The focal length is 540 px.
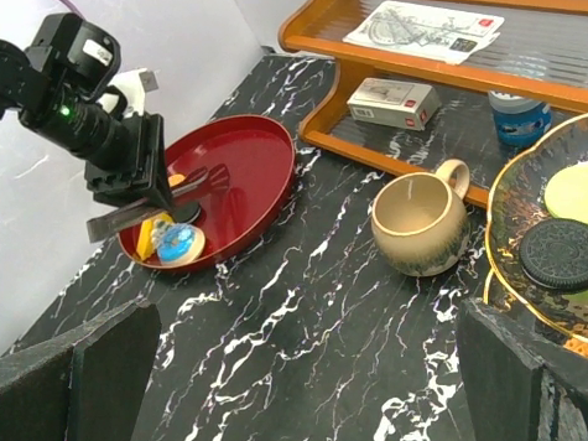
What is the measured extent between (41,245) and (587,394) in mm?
902

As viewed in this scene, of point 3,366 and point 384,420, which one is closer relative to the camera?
point 3,366

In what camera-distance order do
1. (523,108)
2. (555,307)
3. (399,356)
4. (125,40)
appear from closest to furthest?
(555,307) < (399,356) < (523,108) < (125,40)

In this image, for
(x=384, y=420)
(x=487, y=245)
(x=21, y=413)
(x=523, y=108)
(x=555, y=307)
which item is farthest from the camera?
(x=523, y=108)

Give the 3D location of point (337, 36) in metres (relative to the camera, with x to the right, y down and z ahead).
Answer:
(0.055, -0.229, 0.680)

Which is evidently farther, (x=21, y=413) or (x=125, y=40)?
(x=125, y=40)

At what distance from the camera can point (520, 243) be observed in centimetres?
29.6

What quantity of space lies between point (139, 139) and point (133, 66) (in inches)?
13.46

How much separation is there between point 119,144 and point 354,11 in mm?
341

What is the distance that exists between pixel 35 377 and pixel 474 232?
562 millimetres

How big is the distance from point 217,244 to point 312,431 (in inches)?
12.49

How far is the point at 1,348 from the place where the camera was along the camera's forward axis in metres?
0.853

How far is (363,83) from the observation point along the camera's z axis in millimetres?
769

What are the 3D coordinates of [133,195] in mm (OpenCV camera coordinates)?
(-183, -28, 631)

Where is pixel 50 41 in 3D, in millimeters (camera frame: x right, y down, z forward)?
(-231, -169, 534)

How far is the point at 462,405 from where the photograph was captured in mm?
480

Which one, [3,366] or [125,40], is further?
[125,40]

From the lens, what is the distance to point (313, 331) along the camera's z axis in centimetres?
60.3

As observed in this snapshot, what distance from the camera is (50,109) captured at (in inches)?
20.91

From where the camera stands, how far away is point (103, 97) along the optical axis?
621 millimetres

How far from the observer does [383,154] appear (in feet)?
2.324

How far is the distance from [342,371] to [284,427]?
0.083 metres

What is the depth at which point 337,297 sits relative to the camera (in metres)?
0.619
